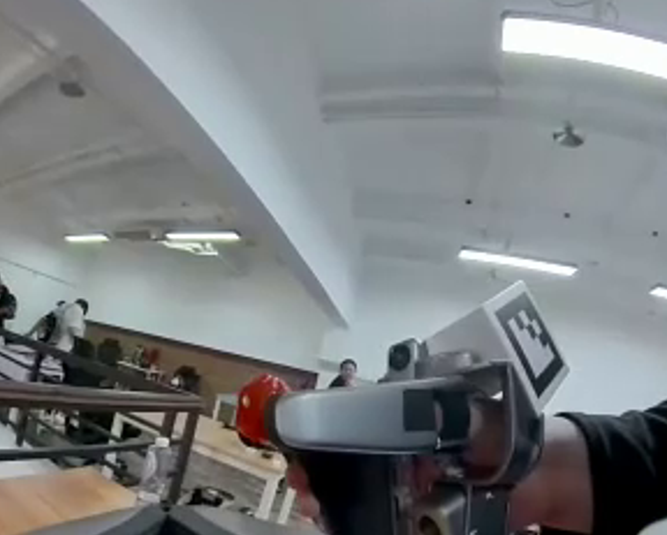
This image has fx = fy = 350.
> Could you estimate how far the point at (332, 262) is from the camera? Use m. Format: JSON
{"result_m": 3.27}
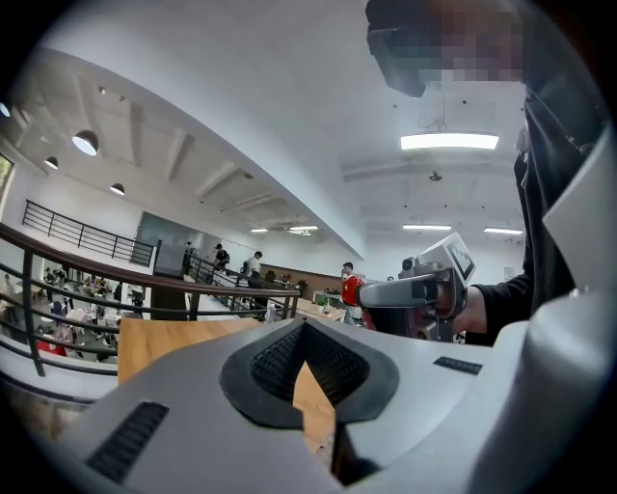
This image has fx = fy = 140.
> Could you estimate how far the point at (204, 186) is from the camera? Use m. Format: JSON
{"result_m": 4.06}
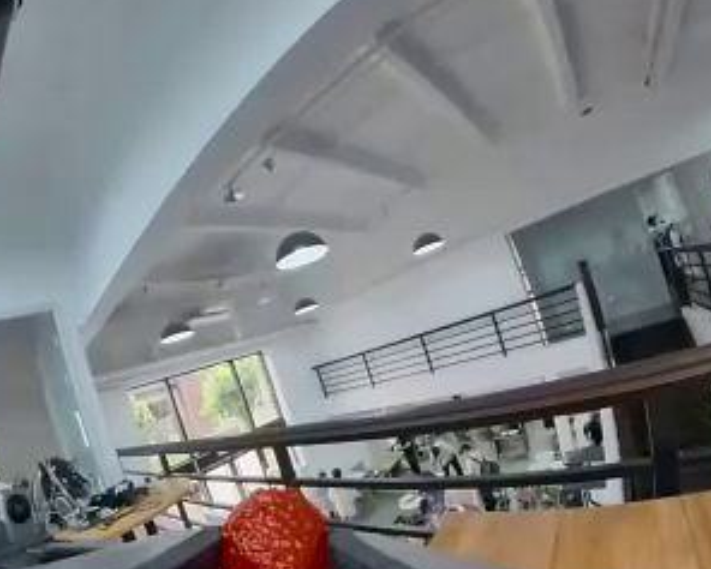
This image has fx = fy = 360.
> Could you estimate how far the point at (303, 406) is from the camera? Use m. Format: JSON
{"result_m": 6.98}
